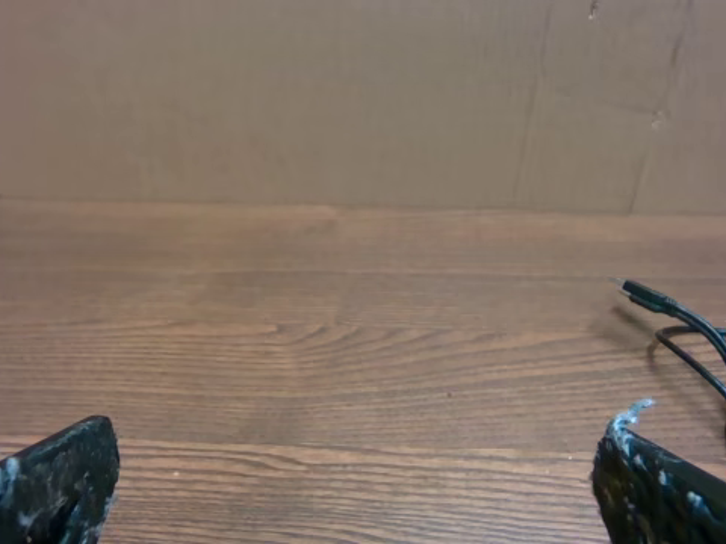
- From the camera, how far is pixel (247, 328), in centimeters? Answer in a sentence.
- In camera coordinates, pixel (247, 328) has a depth of 40.2 centimeters.
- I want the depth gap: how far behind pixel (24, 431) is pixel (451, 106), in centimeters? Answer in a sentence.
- Along the viewing axis, pixel (451, 106) lies beyond pixel (24, 431) by 24.8 centimeters.
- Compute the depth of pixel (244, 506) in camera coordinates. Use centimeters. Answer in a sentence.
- In camera coordinates, pixel (244, 506) has a depth of 26.5 centimeters.
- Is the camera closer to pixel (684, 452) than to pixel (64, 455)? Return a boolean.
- false
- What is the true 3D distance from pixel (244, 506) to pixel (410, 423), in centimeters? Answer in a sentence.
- The segment joining pixel (244, 506) and pixel (410, 423) has a length of 11.2 centimeters.
